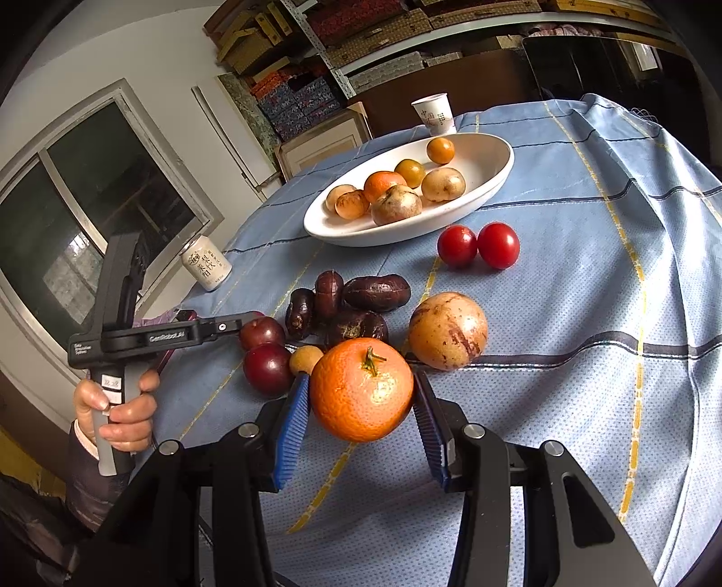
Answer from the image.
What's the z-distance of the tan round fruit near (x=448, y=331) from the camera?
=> Looks like 13.0 centimeters.
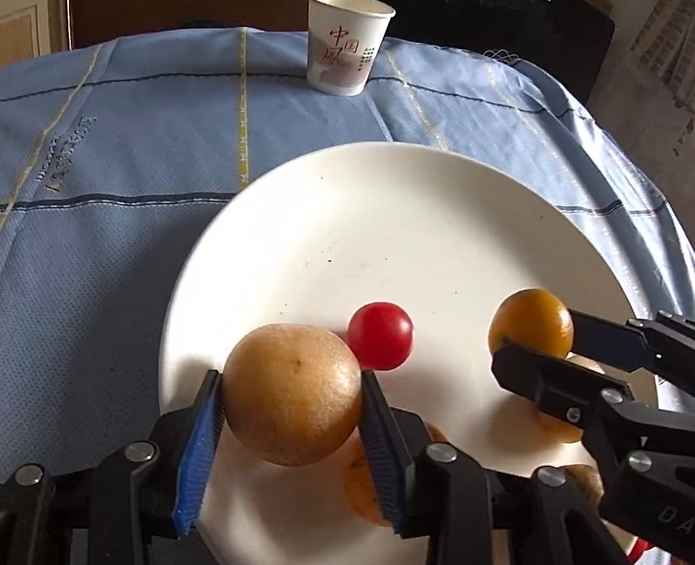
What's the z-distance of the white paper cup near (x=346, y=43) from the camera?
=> Looks like 25.6 centimeters.
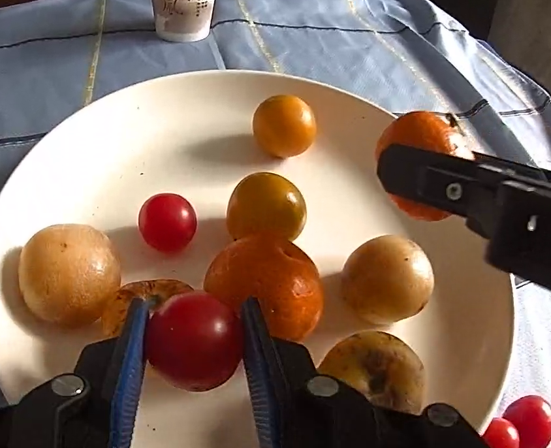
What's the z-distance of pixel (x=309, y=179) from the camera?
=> Looks like 23.9 centimeters.
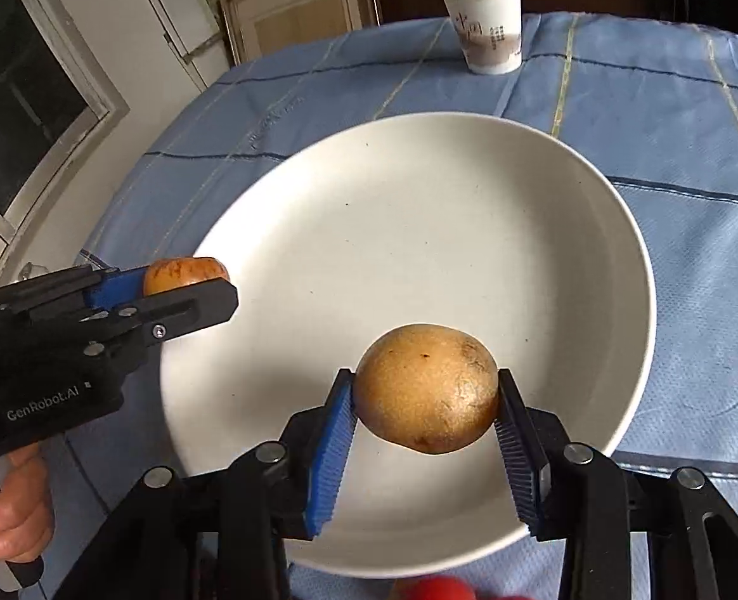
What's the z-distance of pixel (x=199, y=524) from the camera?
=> Looks like 7.0 centimeters.
